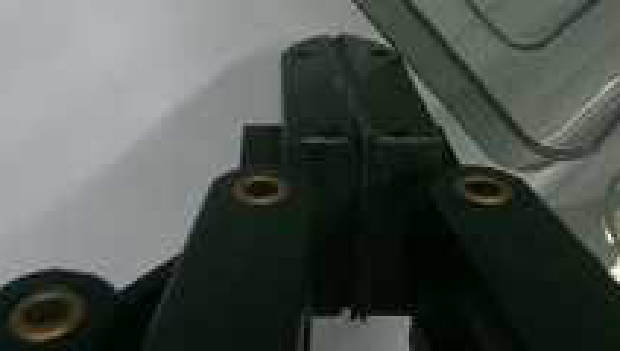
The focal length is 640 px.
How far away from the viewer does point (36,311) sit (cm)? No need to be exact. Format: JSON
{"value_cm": 6}
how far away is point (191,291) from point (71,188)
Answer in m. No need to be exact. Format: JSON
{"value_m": 0.05}
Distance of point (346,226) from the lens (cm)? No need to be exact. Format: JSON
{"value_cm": 9}
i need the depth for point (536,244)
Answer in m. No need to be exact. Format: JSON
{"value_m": 0.07}
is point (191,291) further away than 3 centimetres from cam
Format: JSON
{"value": true}
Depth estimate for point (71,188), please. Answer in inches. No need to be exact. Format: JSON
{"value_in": 4}
